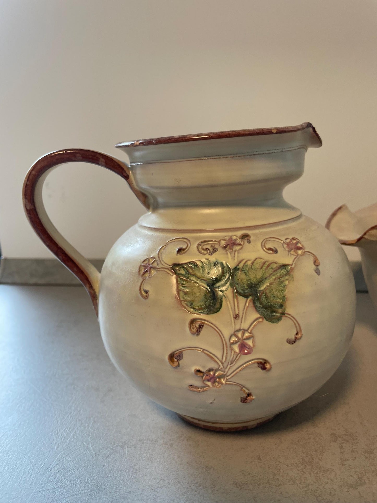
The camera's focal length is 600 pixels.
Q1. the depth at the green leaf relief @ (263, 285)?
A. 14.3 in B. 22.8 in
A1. A.

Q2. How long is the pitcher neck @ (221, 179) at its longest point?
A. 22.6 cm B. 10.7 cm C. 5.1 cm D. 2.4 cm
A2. B.

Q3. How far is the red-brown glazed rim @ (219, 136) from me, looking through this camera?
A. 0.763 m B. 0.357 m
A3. B.

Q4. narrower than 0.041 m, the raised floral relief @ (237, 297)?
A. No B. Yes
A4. A.

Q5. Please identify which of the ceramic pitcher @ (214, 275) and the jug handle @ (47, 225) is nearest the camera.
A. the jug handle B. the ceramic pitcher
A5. B.

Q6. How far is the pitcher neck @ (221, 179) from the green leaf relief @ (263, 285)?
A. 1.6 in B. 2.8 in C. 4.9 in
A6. B.

